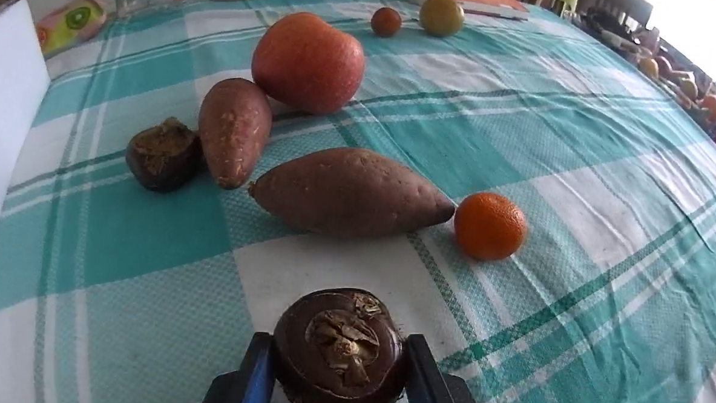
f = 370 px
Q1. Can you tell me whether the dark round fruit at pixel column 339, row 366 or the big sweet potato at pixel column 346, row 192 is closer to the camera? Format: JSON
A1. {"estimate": "dark round fruit"}

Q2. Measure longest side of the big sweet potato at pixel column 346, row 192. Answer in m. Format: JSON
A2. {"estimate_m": 0.080}

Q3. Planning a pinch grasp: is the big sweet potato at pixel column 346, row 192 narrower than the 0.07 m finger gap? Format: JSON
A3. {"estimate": true}

